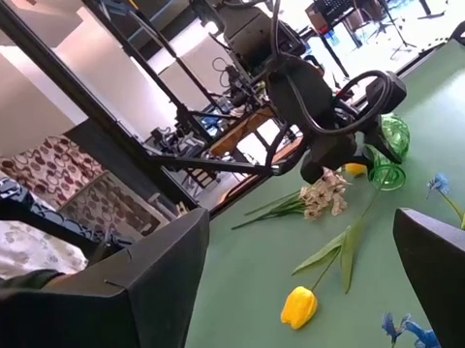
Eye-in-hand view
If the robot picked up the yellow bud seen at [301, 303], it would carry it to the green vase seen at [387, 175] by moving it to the right in the frame.
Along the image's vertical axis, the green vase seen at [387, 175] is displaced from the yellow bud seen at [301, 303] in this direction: up.
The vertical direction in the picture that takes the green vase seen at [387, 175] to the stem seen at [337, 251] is down.
